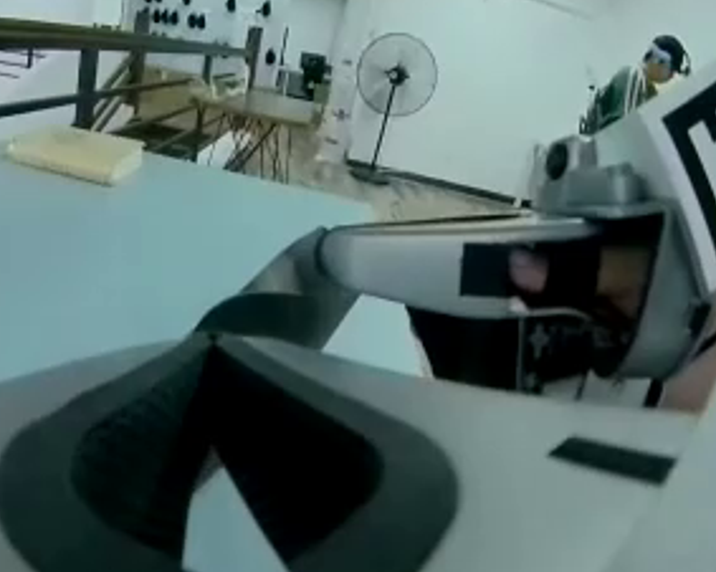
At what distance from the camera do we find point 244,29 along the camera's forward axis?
4.479 metres

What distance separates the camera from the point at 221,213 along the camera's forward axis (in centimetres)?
56.6

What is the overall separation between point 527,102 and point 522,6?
3.031 feet

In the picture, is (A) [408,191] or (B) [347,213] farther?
(A) [408,191]

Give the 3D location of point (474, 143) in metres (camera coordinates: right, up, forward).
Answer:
(1.212, 1.322, 3.776)

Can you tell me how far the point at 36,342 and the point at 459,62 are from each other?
399.2cm

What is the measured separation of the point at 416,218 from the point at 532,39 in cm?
220.6

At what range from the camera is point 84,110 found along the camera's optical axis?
88.5cm

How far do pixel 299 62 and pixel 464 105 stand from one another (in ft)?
9.733

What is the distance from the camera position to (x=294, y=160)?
356.5 centimetres

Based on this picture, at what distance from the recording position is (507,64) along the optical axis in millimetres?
3420

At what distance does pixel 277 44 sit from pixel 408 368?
18.390 feet

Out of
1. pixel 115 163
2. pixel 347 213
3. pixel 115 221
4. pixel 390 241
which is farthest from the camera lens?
pixel 347 213

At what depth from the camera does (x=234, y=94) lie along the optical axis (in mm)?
1815

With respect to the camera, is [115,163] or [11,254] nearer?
[11,254]

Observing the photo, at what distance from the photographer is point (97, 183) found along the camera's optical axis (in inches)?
19.69

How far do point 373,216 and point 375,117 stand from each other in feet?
10.800

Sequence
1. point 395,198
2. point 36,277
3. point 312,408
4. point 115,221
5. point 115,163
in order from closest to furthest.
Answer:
point 312,408, point 36,277, point 115,221, point 115,163, point 395,198

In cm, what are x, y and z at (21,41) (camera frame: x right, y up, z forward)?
(-74.5, 52.3, 50.4)

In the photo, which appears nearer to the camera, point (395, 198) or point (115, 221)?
point (115, 221)

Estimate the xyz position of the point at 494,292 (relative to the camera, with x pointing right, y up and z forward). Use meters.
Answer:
(0.051, -0.004, 0.154)

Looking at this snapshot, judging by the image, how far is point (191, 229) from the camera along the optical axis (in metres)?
0.494

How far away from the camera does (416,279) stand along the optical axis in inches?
6.15
